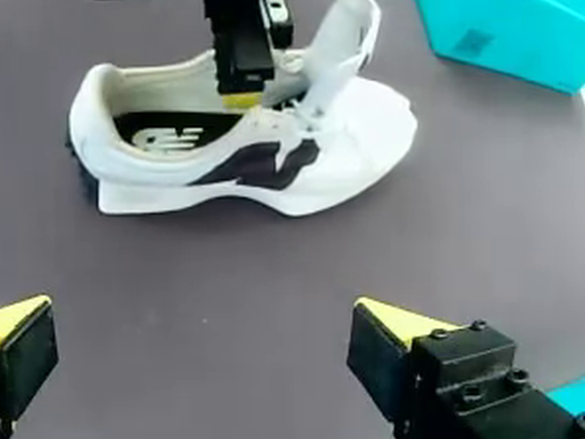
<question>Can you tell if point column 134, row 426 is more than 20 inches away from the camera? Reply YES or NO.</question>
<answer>NO.</answer>
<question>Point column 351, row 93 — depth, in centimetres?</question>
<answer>I'd estimate 32 centimetres.</answer>
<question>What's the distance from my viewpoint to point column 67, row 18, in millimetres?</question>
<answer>It's about 350 millimetres away.</answer>
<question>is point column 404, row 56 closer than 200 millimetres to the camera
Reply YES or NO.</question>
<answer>NO.</answer>
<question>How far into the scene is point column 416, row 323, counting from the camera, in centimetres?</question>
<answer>It's roughly 10 centimetres from the lens.</answer>
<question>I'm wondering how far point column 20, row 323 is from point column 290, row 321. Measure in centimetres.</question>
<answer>I'd say 26 centimetres.</answer>
